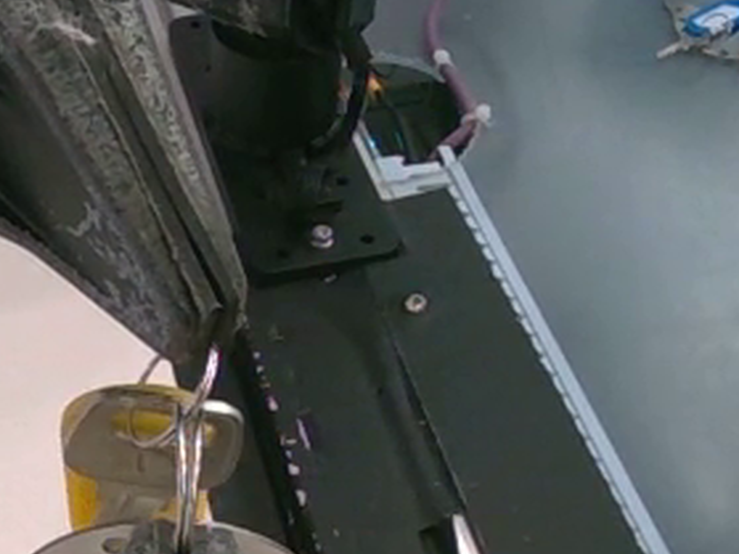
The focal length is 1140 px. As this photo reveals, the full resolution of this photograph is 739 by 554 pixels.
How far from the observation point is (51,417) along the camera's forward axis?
456 millimetres

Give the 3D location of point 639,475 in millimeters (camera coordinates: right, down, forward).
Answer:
(105, 79, 463)

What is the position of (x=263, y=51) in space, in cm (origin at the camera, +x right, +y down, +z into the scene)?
(-4.9, -9.8, 51.7)

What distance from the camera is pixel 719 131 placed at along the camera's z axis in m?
0.618

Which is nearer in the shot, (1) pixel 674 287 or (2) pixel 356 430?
(2) pixel 356 430

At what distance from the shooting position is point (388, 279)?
523 mm

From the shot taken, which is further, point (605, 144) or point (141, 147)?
point (605, 144)

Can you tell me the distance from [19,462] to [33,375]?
46mm

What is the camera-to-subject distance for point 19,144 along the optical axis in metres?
0.145

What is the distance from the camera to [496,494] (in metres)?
0.448

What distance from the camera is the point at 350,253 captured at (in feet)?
1.726

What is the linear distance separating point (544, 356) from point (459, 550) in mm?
106

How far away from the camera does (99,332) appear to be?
1.611ft

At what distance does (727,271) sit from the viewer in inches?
21.54

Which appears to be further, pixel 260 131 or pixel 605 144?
pixel 605 144

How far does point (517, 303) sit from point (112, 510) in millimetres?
369

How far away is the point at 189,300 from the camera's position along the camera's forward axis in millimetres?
142

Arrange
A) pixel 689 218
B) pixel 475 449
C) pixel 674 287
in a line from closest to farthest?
1. pixel 475 449
2. pixel 674 287
3. pixel 689 218

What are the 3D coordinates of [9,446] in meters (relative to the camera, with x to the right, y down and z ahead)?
(-0.146, 0.068, 0.444)

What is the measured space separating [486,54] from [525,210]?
4.82 inches

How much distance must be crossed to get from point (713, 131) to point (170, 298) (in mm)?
519

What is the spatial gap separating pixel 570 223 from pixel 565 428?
122 mm

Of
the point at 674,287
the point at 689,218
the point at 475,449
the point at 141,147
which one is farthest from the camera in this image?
the point at 689,218
